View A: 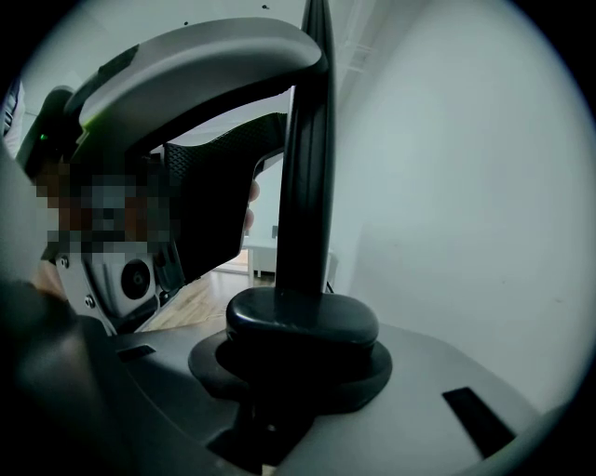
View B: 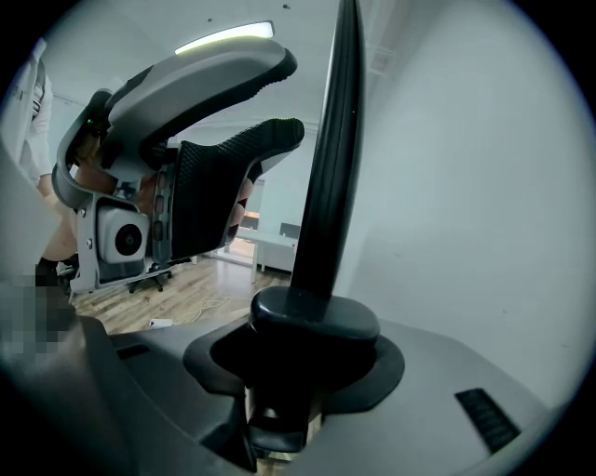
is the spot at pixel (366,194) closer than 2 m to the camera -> yes
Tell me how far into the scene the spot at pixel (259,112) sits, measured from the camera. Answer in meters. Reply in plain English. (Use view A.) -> The depth is 1.91 m.
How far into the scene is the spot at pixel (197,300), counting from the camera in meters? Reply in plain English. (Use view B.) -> That's 1.27 m.
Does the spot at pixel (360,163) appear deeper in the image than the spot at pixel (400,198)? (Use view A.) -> yes
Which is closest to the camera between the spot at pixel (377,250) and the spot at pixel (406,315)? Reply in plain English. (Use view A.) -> The spot at pixel (406,315) is in front.
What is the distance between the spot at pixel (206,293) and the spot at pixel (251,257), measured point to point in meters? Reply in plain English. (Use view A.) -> 0.79 m
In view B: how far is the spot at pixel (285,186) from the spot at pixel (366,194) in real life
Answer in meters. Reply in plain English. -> That's roughly 1.38 m.
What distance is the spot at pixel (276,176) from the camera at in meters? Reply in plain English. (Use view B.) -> Approximately 2.30 m.
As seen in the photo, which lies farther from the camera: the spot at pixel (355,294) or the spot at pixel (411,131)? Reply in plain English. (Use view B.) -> The spot at pixel (355,294) is more distant.
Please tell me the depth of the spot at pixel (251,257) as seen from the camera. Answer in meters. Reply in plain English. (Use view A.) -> The spot at pixel (251,257) sits about 1.89 m away.
